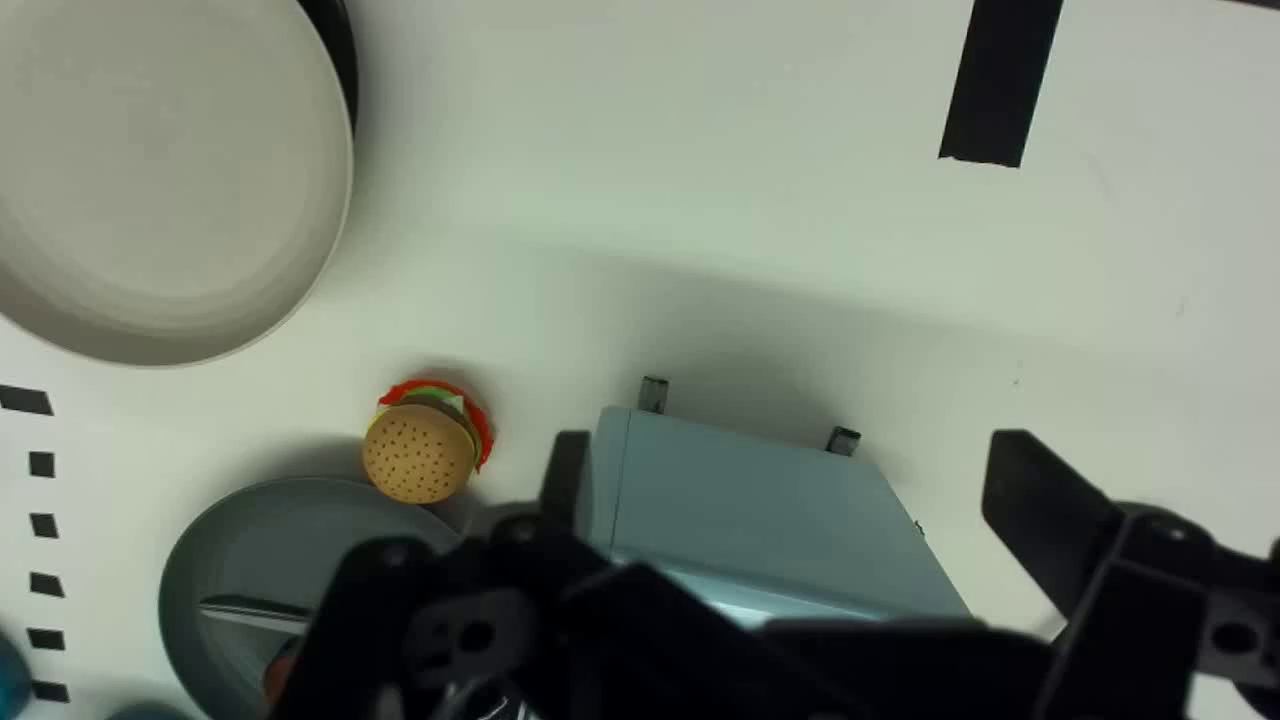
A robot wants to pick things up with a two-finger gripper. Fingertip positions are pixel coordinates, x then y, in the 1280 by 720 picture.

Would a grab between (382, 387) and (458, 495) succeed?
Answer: Yes

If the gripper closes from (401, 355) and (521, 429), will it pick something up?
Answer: No

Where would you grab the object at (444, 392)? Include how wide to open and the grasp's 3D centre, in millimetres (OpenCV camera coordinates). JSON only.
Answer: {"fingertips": [[371, 402], [491, 473]], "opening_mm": 90, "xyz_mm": [-138, 51, 483]}

